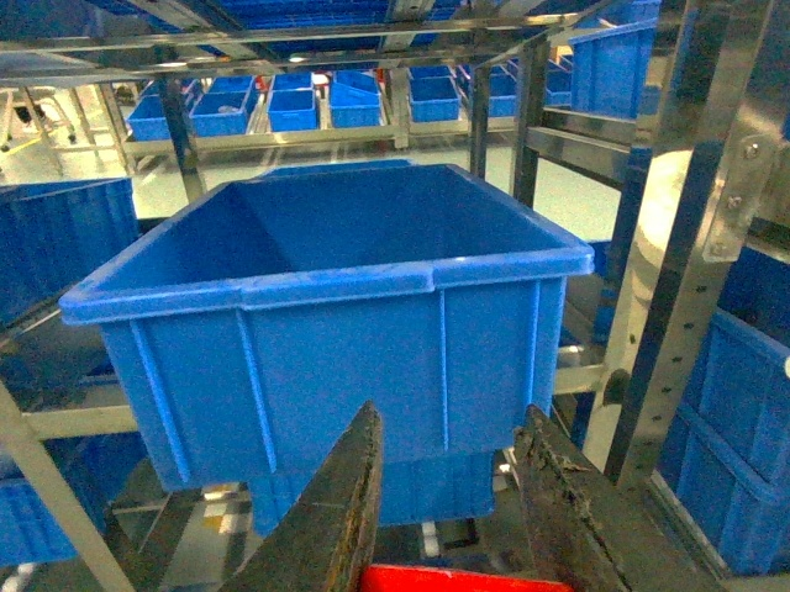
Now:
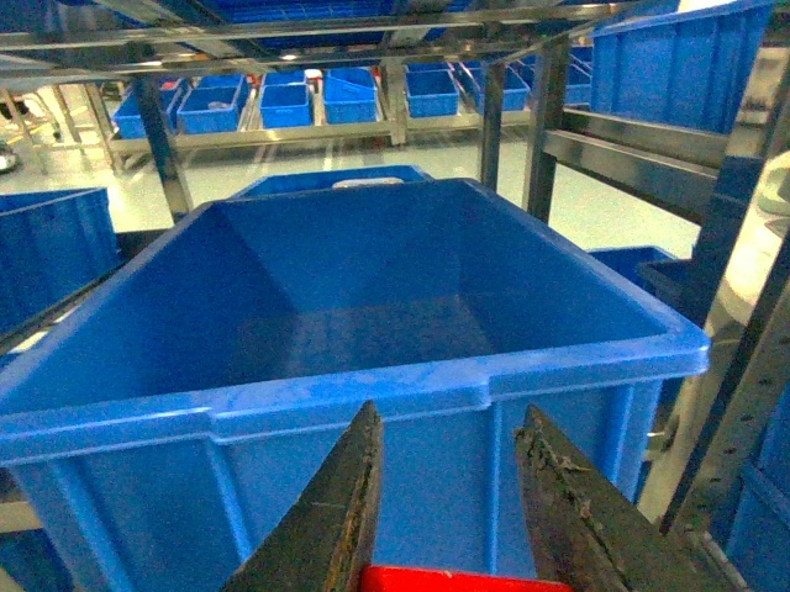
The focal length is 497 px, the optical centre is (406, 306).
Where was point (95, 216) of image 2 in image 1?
[121, 202]
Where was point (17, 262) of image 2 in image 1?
[57, 237]
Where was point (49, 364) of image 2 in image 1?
[121, 271]
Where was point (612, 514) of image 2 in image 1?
on the gripper
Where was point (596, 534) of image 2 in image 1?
on the gripper
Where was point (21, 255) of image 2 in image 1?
[60, 231]
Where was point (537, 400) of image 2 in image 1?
[471, 292]
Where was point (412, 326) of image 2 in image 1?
hidden
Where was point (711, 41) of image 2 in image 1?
hidden
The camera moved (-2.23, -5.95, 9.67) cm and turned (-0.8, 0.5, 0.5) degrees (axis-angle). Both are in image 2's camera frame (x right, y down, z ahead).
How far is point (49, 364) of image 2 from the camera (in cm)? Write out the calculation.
Same point in image 1: (121, 271)
Lens distortion: small
Corrected for the turn = (121, 271) rotated by (0.8, -0.5, -0.5) degrees = (115, 266)
Shift in y = 266 - 364 = -98 px
Pixels from centre = 266 - 306 = -40 px
Depth = (focal length * move down - pixels from centre * move ahead) / shift = (497 * (-5.95) - (-40) * 9.67) / (-98) = (-2957.15 - (-386.8)) / (-98) = -2570.35 / (-98) = 26.2 cm
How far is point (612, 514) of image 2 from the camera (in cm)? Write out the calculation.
Same point in image 1: it moves with the camera, so can't triangulate
Depth: about 6.9 cm
